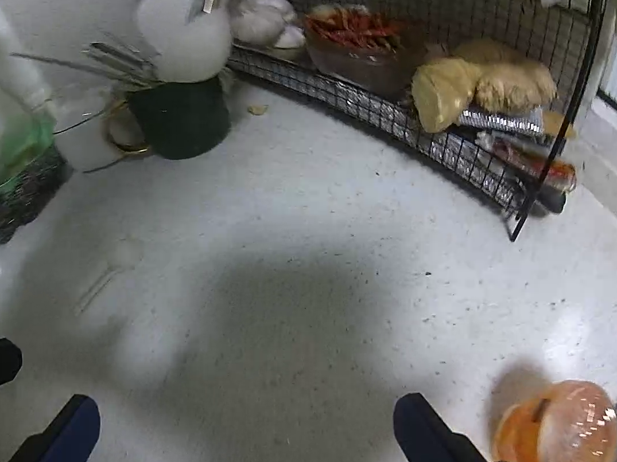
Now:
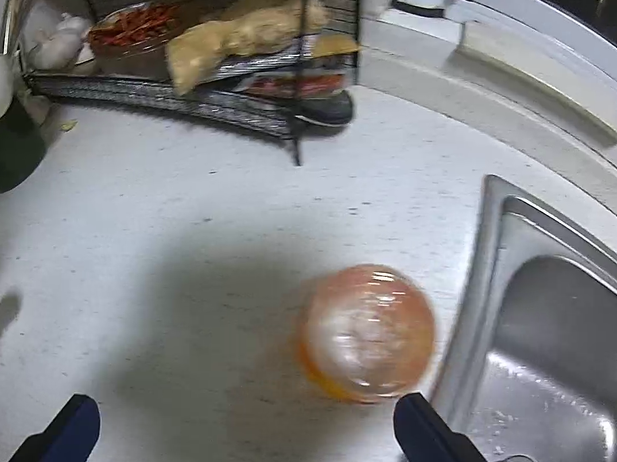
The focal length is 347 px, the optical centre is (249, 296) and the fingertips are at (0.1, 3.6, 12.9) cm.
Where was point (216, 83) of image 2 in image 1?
[456, 128]
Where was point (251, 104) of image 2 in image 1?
[484, 162]
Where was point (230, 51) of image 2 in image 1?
[477, 101]
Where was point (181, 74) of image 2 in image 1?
[444, 111]
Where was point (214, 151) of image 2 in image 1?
[433, 196]
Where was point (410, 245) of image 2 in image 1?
[589, 354]
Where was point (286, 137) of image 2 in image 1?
[508, 208]
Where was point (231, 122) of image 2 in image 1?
[457, 172]
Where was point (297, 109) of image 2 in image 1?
[535, 191]
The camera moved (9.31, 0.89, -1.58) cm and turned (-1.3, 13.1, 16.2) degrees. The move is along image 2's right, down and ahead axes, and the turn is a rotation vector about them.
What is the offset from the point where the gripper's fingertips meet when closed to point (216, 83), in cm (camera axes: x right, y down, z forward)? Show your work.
Same point in image 1: (456, 128)
Lens distortion: too large to triangulate
Estimated depth ≈ 25.2 cm
Right of the camera ≈ -2.7 cm
Down from the camera ≈ -17.9 cm
Offset = (right, down, depth) - fingertips = (-2.7, -17.9, 25.2) - (0.1, 3.6, 12.9) = (-2.8, -21.5, 12.3) cm
Is that point where the fingertips would close? no
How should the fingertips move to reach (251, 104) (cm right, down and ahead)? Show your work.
Same point in image 1: (484, 162)
Lens distortion: too large to triangulate
Estimated depth ≈ 24.4 cm
Right of the camera ≈ 0.2 cm
Down from the camera ≈ -15.2 cm
Offset = (right, down, depth) - fingertips = (0.2, -15.2, 24.4) - (0.1, 3.6, 12.9) = (0.1, -18.8, 11.5) cm
Is that point where the fingertips would close? no
